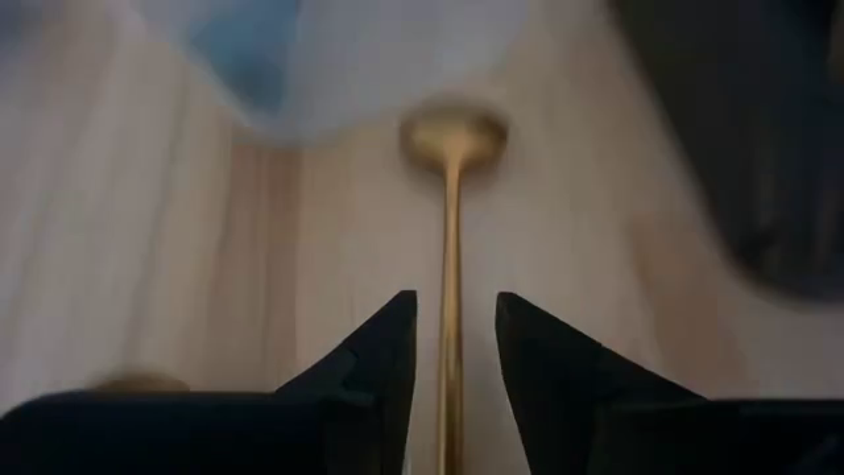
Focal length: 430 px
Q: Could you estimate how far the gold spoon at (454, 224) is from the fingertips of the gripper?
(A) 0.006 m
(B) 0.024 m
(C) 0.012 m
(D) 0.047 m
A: (D)
